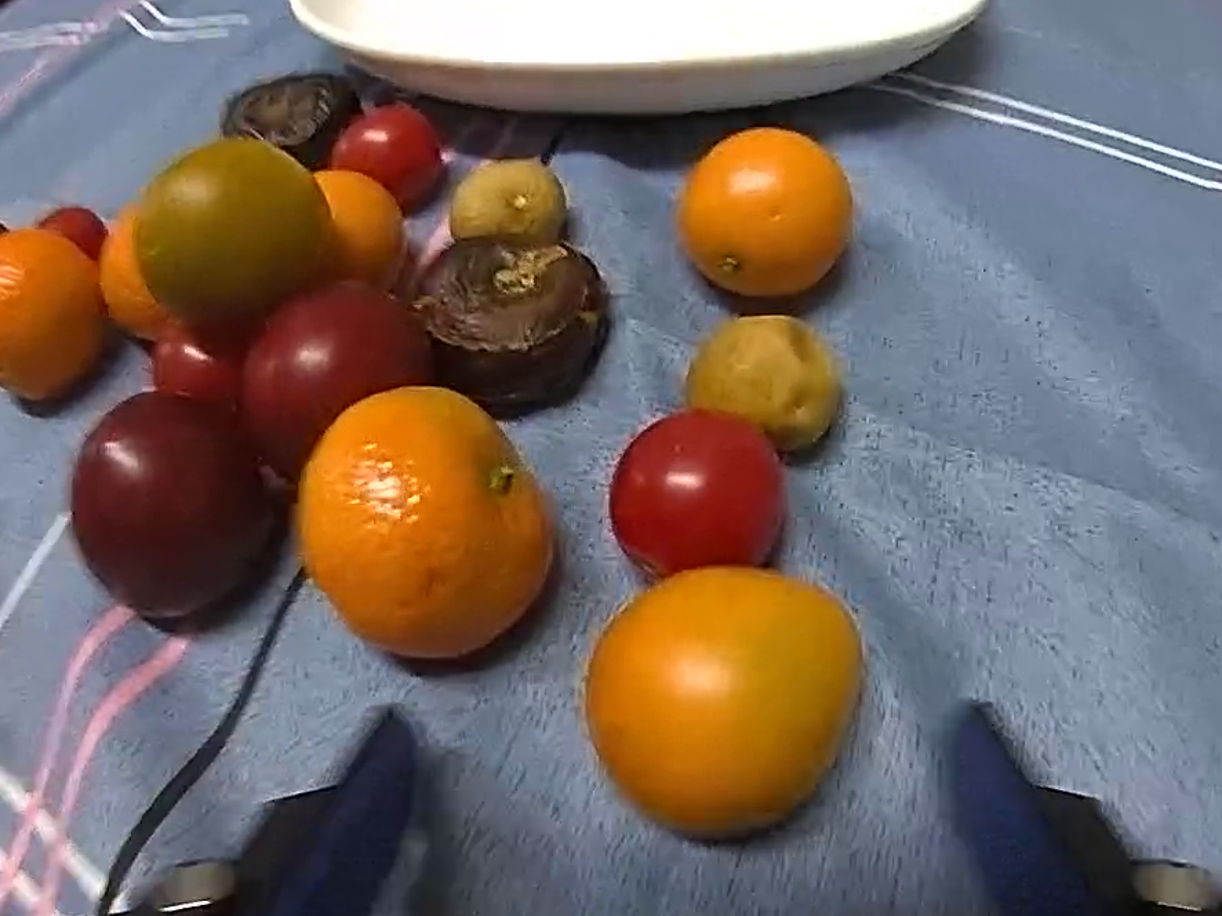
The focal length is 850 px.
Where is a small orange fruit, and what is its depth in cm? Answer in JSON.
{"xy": [28, 291], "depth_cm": 15.4}
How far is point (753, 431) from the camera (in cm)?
14.0
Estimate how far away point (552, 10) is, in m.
0.275
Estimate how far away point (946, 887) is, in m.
0.117
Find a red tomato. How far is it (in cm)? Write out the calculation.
Position in the image: (694, 497)
Endpoints: (609, 504), (783, 478)
Size in pixels = √((783 − 609)² + (504 − 478)²) = 176 px
True size ≈ 2.8 cm
Depth = focal length × true size / size in pixels = 850 × 2.8 / 176 = 13.5 cm
